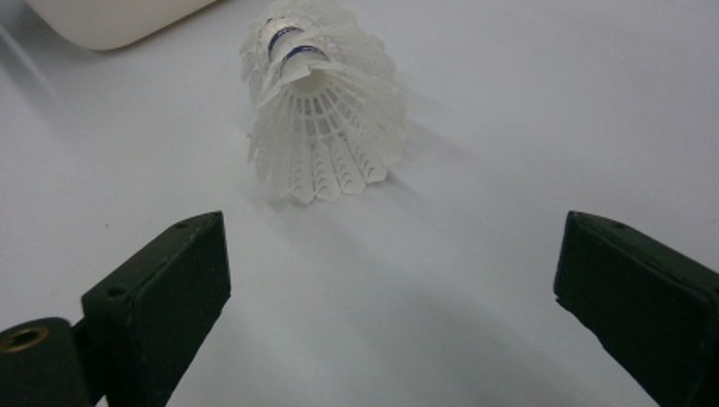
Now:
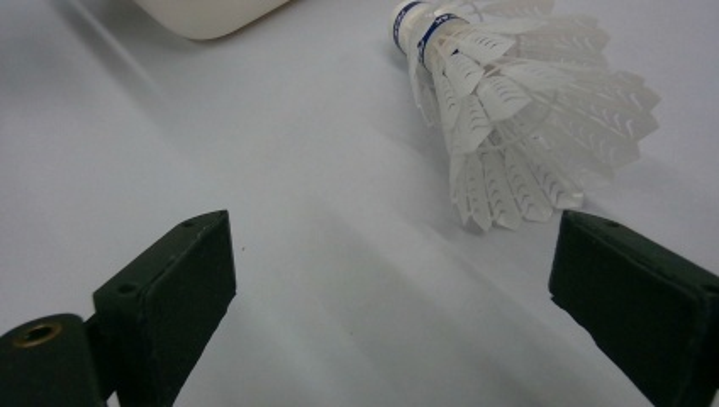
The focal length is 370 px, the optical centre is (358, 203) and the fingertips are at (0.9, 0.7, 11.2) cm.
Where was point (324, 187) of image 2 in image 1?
[186, 174]
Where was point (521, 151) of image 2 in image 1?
[344, 138]
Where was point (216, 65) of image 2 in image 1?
[113, 73]
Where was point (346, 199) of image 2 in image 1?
[201, 182]
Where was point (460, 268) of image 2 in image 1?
[281, 234]
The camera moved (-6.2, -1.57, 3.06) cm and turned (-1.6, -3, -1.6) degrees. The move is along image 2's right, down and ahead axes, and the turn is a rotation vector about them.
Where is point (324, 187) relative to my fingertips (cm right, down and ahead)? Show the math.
Match in image 1: (186, 174)
Lens distortion: small
Without the rotation = (186, 174) rotated by (1.6, 3, 1.6) degrees = (210, 160)
Shift in x = 210 - 324 = -114 px
Pixels from centre = 210 - 358 = -148 px
Depth = (focal length × move right - pixels from centre × move ahead) / shift = (370 × (-6.2) - (-148) × 3.06) / (-114) = (-2294 - (-452.88)) / (-114) = -1841.12 / (-114) = 16.2 cm
Right of the camera = (x - centre x) × depth / focal length = (324 - 358) × 16.2 / 370 = -1.5 cm
Down from the camera = (y - centre y) × depth / focal length = (187 - 203) × 16.2 / 370 = -0.7 cm
From the fingertips = (right, down, depth) - fingertips = (-1.5, -0.7, 16.2) - (0.9, 0.7, 11.2) = (-2.4, -1.4, 5.0) cm
Between the fingers? no
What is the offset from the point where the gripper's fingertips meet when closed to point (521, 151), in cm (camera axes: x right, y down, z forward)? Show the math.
Match in image 1: (344, 138)
Lens distortion: small
Without the rotation = (344, 138) rotated by (1.6, 3, 1.6) degrees = (365, 127)
Shift in x = 365 - 521 = -156 px
Pixels from centre = 365 - 358 = 7 px
Depth = (focal length × move right - pixels from centre × move ahead) / shift = (370 × (-6.2) - 7 × 3.06) / (-156) = (-2294 - 21.42) / (-156) = -2315.42 / (-156) = 14.8 cm
Right of the camera = (x - centre x) × depth / focal length = (521 - 358) × 14.8 / 370 = 6.5 cm
Down from the camera = (y - centre y) × depth / focal length = (151 - 203) × 14.8 / 370 = -2.1 cm
From the fingertips = (right, down, depth) - fingertips = (6.5, -2.1, 14.8) - (0.9, 0.7, 11.2) = (5.6, -2.8, 3.6) cm
Between the fingers? no
